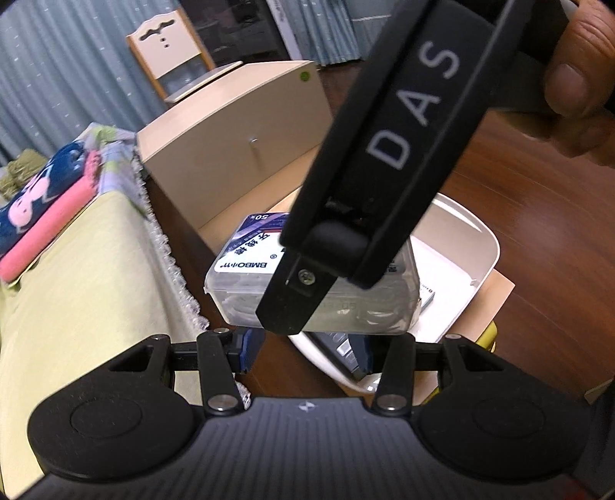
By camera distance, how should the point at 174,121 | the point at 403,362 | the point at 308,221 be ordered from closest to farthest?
the point at 308,221
the point at 403,362
the point at 174,121

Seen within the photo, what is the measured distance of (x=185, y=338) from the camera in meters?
0.461

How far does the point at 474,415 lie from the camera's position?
4.9 cm

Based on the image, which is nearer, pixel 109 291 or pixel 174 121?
pixel 109 291

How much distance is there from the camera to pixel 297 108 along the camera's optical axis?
0.559 meters

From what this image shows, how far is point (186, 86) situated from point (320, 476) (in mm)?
1722

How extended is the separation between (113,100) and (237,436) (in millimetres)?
1864

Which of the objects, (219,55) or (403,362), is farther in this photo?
(219,55)

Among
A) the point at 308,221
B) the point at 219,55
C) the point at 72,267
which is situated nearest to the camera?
the point at 308,221

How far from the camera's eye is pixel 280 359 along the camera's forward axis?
63.2cm

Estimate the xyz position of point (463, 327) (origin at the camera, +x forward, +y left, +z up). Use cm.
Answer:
(39.4, -24.2, -12.6)

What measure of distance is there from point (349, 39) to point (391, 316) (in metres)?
2.307

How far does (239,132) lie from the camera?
0.522 metres

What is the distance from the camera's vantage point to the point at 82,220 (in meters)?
0.603

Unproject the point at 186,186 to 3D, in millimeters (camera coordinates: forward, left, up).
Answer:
(523, 242, 120)

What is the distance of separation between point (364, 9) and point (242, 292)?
2266mm

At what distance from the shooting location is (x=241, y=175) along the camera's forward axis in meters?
0.577

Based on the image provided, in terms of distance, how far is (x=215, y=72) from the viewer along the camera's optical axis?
1235 millimetres

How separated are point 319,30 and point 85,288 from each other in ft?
7.072

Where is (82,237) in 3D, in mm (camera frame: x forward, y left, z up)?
(515, 525, 24)

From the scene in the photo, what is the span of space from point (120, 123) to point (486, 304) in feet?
6.179

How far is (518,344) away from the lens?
1.671 ft

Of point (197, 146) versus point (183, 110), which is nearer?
point (197, 146)
